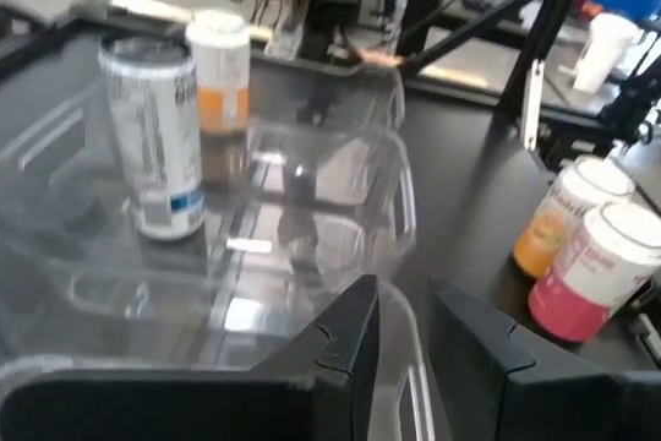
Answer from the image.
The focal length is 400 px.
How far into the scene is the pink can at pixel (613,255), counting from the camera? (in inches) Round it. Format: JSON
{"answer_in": 11}
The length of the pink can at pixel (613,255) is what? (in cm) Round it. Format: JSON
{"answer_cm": 13}
